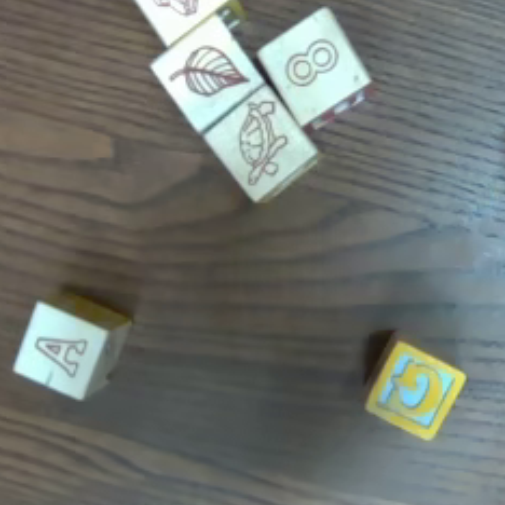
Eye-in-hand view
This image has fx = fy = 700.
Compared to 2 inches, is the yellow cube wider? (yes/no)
no
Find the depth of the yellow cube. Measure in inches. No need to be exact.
10
